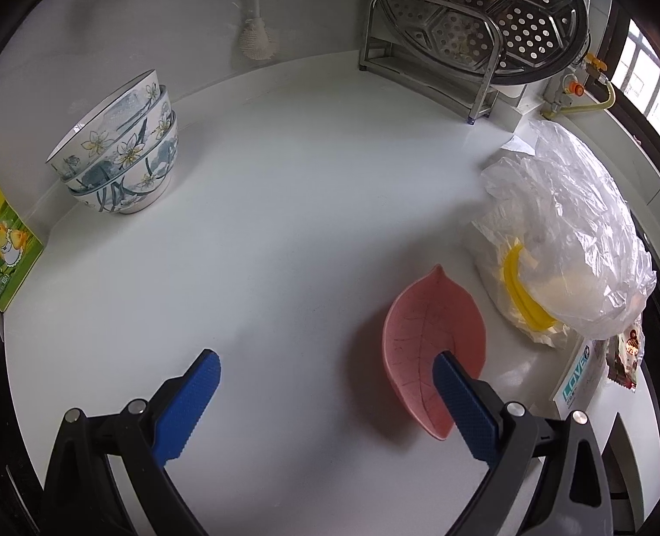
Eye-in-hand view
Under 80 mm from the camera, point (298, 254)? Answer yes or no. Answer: no
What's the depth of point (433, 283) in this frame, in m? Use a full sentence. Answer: Looking through the camera, point (433, 283) is about 0.153 m away.
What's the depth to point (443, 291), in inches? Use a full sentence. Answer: Point (443, 291) lies at roughly 6.0 in from the camera.
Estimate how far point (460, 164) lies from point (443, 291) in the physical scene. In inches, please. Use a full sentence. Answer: The distance from point (443, 291) to point (460, 164) is 6.7 in.
